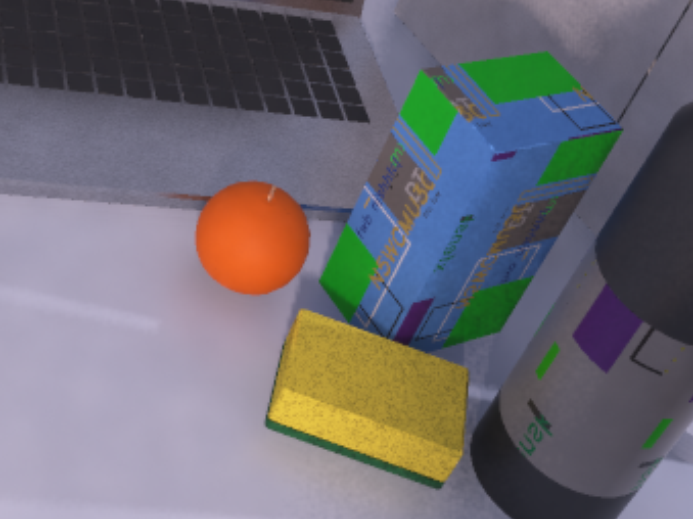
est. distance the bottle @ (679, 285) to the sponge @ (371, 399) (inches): 7.1
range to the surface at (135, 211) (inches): 33.3
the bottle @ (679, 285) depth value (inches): 26.1
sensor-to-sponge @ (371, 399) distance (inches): 30.0
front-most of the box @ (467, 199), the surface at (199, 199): box @ (467, 199)
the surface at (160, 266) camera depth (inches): 32.3
